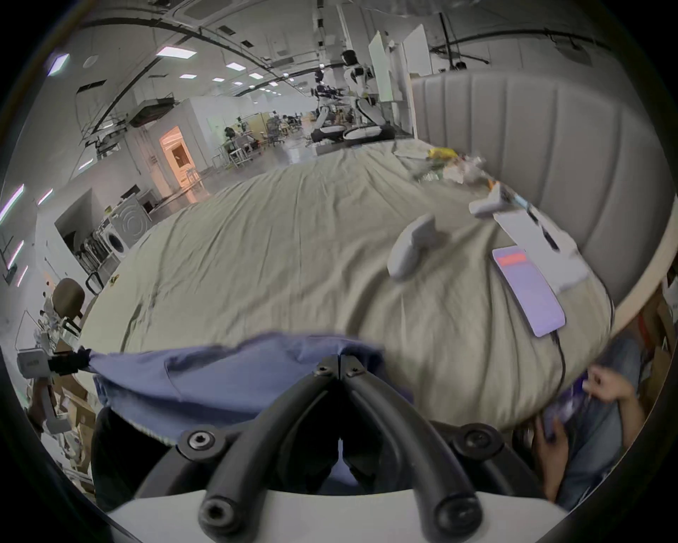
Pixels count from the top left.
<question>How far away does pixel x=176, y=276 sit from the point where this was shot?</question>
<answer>In camera coordinates, pixel x=176, y=276 has a depth of 17.2 in.</answer>
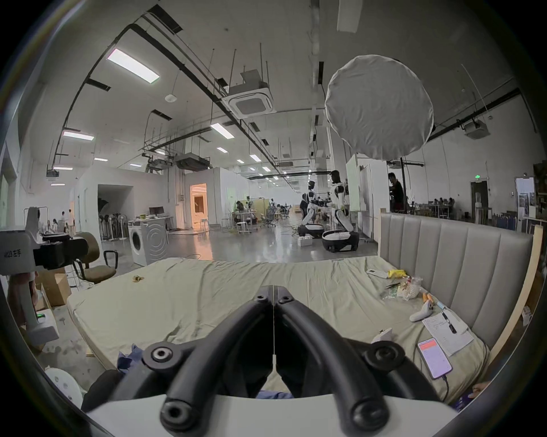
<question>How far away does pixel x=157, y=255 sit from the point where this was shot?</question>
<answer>In camera coordinates, pixel x=157, y=255 has a depth of 94.7 in.</answer>
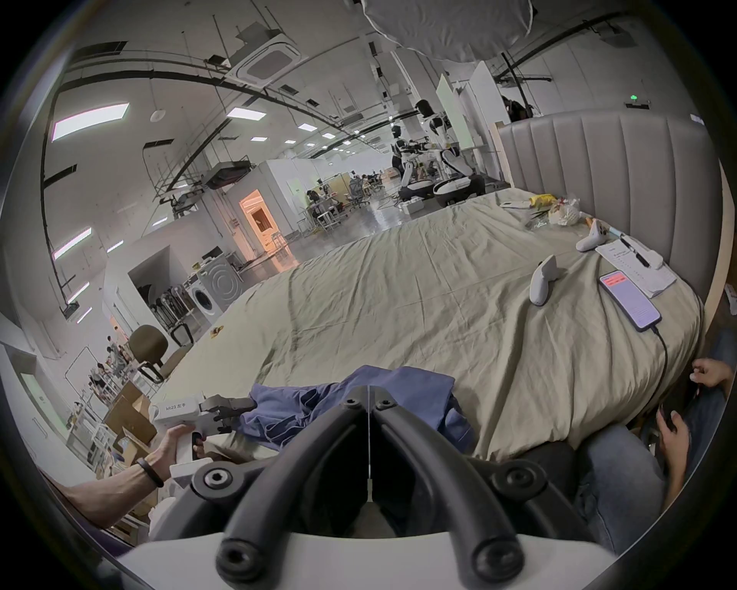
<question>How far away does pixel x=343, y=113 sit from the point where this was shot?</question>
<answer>In camera coordinates, pixel x=343, y=113 has a depth of 242.8 in.</answer>
